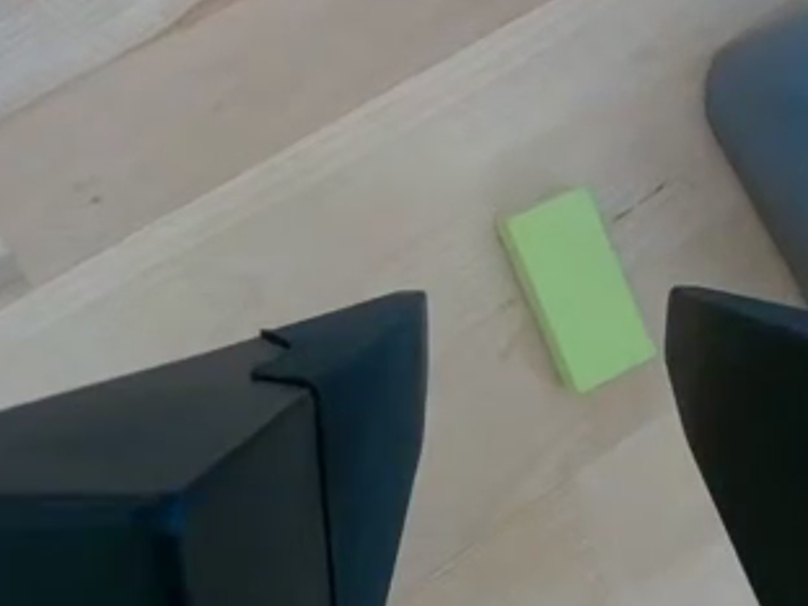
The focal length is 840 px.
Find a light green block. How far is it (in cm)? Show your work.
Pixel: (573, 288)
Opposite edges: (540, 203), (613, 378)
Span in pixels = √((613 - 540)² + (378 - 203)²) = 190 px
Actual span ≈ 6.1 cm
Depth = focal length · actual span / span in pixels = 840 · 6.1 / 190 = 27.0 cm
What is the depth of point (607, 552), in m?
0.284
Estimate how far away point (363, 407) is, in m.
0.077
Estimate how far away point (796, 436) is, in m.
0.077
